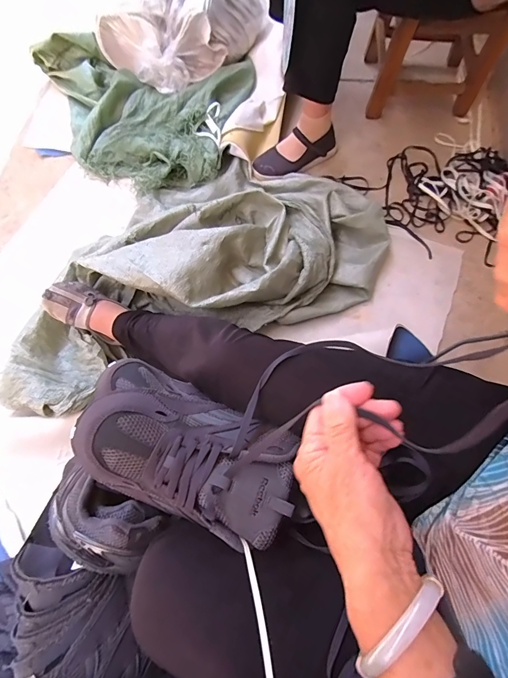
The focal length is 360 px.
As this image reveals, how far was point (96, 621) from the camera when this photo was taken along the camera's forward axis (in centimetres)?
37.7

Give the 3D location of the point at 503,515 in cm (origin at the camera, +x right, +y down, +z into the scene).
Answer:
(20.4, 14.4, 29.3)

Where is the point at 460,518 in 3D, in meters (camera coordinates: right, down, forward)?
(0.184, 0.160, 0.319)

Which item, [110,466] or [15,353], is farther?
[15,353]

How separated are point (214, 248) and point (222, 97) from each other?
1.947ft

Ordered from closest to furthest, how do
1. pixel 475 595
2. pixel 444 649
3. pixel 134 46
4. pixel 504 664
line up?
pixel 444 649
pixel 504 664
pixel 475 595
pixel 134 46

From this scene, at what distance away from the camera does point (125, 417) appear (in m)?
0.336

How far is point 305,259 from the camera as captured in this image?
2.378 ft

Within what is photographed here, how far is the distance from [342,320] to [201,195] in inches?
18.37

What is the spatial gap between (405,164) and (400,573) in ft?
3.325

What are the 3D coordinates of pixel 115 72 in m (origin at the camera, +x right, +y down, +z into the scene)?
(-0.419, -0.805, 1.084)

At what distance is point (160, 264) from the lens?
679mm

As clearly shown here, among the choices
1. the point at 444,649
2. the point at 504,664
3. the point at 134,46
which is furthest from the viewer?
the point at 134,46

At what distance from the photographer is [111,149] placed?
3.104 ft

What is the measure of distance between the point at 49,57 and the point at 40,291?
2.522 ft

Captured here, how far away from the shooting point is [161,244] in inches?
28.34

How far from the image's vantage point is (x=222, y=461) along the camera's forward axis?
13.39 inches

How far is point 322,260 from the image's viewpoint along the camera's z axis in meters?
0.747

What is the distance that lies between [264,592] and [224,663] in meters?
0.057

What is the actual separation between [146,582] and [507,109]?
1.341 m

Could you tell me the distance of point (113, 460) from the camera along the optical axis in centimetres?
33.0

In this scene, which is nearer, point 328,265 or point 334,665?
point 334,665

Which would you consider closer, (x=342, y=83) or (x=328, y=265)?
(x=328, y=265)
